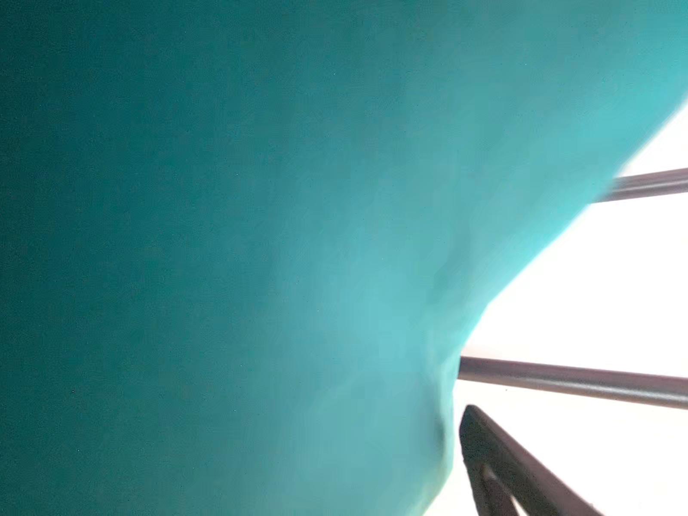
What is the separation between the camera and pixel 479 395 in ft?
0.897

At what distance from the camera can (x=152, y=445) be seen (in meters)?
0.059

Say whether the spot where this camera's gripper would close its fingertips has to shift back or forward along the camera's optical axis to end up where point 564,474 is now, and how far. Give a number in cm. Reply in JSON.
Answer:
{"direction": "forward", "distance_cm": 13.6}

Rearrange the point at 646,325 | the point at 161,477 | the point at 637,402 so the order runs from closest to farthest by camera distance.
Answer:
the point at 161,477 → the point at 637,402 → the point at 646,325

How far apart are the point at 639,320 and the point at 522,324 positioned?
80mm

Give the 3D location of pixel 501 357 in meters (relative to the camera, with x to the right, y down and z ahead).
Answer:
(0.144, 0.087, 0.279)

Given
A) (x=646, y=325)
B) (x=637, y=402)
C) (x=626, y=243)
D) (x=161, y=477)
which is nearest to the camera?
(x=161, y=477)

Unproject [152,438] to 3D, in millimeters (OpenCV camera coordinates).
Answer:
(-41, 36, 59)

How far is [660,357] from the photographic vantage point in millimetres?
240

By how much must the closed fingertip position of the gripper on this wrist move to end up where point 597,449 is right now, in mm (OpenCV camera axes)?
(195, 83, 136)

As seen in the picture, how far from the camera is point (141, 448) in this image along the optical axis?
0.058m

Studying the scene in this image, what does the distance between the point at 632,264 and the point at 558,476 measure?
17.7 cm

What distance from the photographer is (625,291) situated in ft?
0.869

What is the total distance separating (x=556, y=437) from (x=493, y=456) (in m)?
0.223

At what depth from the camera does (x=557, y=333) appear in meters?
0.271

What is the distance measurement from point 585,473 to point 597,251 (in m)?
0.173

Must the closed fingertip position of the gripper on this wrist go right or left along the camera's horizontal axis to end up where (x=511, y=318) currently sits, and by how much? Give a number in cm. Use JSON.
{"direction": "right", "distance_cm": 16.6}

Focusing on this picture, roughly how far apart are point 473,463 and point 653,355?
0.251 metres

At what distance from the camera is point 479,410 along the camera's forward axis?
0.090 m

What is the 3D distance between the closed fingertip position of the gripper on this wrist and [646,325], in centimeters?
29.2

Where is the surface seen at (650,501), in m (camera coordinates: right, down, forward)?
(0.206, 0.153, 0.211)

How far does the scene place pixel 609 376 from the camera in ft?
0.734

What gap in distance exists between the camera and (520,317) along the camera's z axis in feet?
0.945

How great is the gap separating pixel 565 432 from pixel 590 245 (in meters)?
0.158

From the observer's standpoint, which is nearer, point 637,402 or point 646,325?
point 637,402

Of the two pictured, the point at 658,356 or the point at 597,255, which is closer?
the point at 658,356
